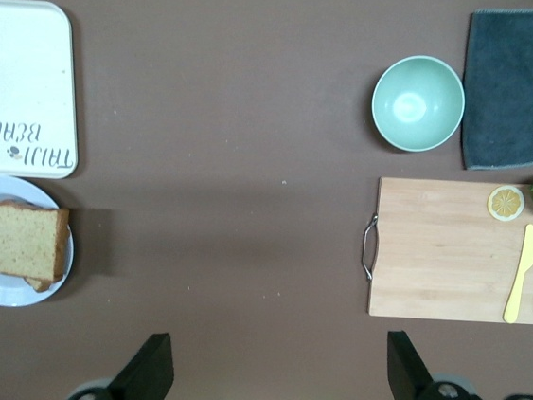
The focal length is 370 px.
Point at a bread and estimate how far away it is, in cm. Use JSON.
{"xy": [34, 233], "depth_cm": 56.6}
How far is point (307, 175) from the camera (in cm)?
59.6
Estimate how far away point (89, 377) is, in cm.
66.4
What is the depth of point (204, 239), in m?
0.62
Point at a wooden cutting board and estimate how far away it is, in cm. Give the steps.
Location: (447, 260)
Endpoints: (469, 321), (477, 183)
Apparent span = √((477 - 469)² + (321 - 183)²) = 138 px
Actual span ≈ 23.6 cm
Distance from the camera = focal length · actual span / apparent span = 370 · 23.6 / 138 = 63.3 cm
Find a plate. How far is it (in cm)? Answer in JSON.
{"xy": [17, 293], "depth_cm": 60.7}
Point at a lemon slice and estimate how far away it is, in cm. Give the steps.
Location: (506, 200)
Endpoints: (488, 203), (524, 203)
Apparent span = 524 - 488 = 36 px
Actual span ≈ 5.8 cm
Distance from the camera = focal length · actual span / apparent span = 370 · 5.8 / 36 = 59.6 cm
